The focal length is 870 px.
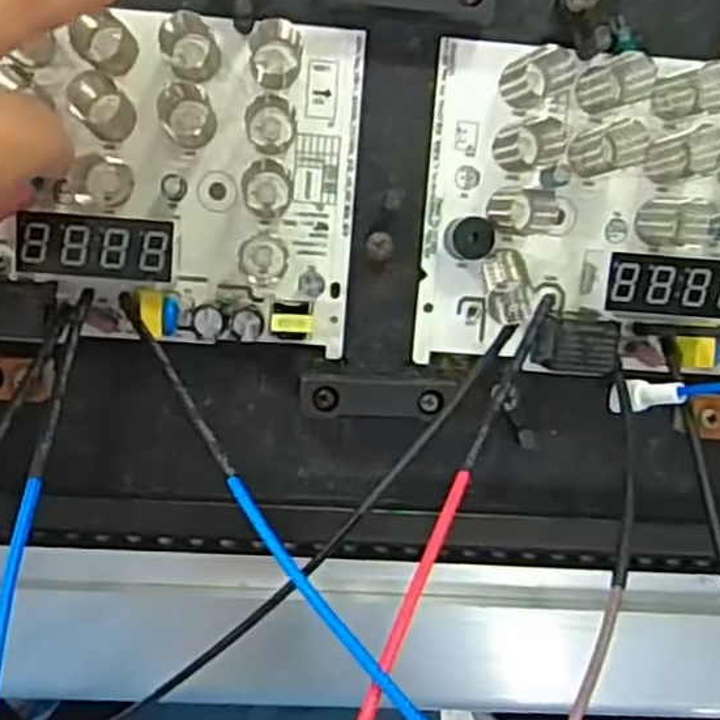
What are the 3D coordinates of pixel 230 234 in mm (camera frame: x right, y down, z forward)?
(-37, -36, 248)

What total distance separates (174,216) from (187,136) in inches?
0.87

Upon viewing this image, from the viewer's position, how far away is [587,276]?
10.22 inches

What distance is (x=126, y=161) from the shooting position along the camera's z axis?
0.794ft

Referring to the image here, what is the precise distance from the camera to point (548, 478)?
26.7 cm

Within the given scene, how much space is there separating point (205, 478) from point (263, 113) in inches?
4.20

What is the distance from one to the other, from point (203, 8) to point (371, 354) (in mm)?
106

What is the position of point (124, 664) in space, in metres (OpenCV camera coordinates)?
(-0.074, 0.095, 0.266)

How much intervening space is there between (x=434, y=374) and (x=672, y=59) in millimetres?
110

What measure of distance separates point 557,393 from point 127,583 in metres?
0.140

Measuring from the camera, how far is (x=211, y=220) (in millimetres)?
247

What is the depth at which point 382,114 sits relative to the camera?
0.248 metres

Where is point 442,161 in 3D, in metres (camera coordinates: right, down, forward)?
(0.023, -0.056, 0.252)

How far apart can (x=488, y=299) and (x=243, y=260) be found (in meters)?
0.072

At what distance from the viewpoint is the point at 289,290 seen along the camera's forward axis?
25.1 centimetres

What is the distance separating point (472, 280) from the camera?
0.841ft

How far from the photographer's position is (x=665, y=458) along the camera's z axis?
0.270m

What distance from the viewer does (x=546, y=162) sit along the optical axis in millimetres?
252
